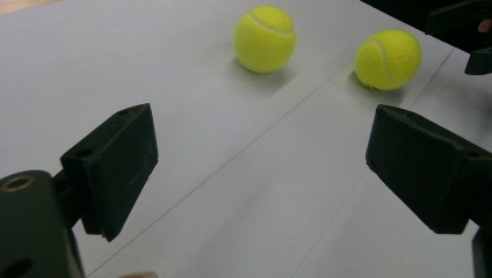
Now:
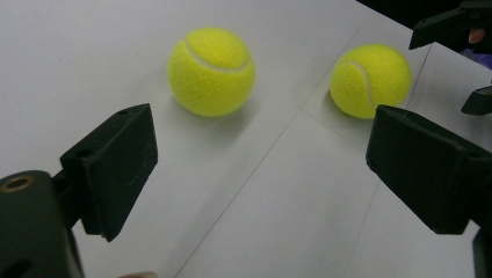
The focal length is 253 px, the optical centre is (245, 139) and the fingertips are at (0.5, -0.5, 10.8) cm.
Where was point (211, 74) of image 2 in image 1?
[266, 32]
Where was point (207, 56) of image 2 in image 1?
[264, 20]
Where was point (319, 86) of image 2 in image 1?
[347, 66]
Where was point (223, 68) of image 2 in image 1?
[274, 29]
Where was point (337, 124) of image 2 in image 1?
[358, 93]
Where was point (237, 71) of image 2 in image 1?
[284, 33]
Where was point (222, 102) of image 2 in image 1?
[270, 54]
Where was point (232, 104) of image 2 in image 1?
[278, 58]
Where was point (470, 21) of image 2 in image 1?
[479, 13]
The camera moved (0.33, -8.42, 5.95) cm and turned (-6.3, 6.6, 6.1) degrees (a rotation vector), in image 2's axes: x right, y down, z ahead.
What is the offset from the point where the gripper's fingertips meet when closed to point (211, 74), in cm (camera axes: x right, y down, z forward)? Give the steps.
In image 1: (266, 32)
Lens distortion: small
Without the rotation = (266, 32) rotated by (6.3, -6.6, -6.1) degrees = (224, -3)
Parallax in y = -3 − 74 = -77 px
Pixels from centre = -3 − 139 = -142 px
Depth = (focal length × move down − pixels from centre × move ahead) ÷ parallax = (253 × (-8.42) − (-142) × 5.95) ÷ (-77) = (-2130.26 − (-844.9)) ÷ (-77) = -1285.36 ÷ (-77) = 16.7 cm
Right of the camera = (x − centre x) × depth ÷ focal length = (211 − 245) × 16.7 ÷ 253 = -2.2 cm
Down from the camera = (y − centre y) × depth ÷ focal length = (74 − 139) × 16.7 ÷ 253 = -4.3 cm
From the fingertips = (right, down, depth) − fingertips = (-2.2, -4.3, 16.7) − (0.5, -0.5, 10.8) = (-2.7, -3.8, 5.9) cm
Between the fingers? no
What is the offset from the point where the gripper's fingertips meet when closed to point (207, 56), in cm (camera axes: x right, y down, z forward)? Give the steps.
In image 1: (264, 20)
Lens distortion: small
Without the rotation = (264, 20) rotated by (6.3, -6.6, -6.1) degrees = (220, -16)
Parallax in y = -16 − 56 = -72 px
Pixels from centre = -16 − 139 = -155 px
Depth = (focal length × move down − pixels from centre × move ahead) ÷ parallax = (253 × (-8.42) − (-155) × 5.95) ÷ (-72) = (-2130.26 − (-922.25)) ÷ (-72) = -1208.01 ÷ (-72) = 16.8 cm
Right of the camera = (x − centre x) × depth ÷ focal length = (207 − 245) × 16.8 ÷ 253 = -2.5 cm
Down from the camera = (y − centre y) × depth ÷ focal length = (56 − 139) × 16.8 ÷ 253 = -5.5 cm
From the fingertips = (right, down, depth) − fingertips = (-2.5, -5.5, 16.8) − (0.5, -0.5, 10.8) = (-3.0, -5.0, 6.0) cm
Between the fingers? no
